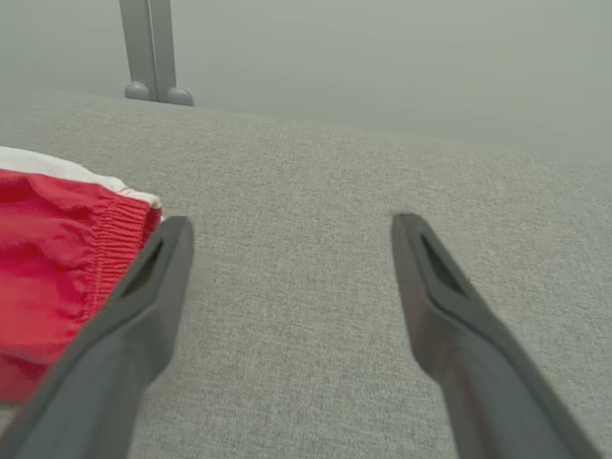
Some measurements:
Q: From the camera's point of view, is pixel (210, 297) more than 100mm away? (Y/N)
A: Y.
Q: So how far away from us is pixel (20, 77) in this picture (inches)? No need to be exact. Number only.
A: 29
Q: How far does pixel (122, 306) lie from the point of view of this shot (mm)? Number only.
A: 83
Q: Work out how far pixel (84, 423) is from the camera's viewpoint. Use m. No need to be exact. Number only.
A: 0.07
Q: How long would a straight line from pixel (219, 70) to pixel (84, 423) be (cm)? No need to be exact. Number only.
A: 70
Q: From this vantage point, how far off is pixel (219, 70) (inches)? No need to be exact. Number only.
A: 28
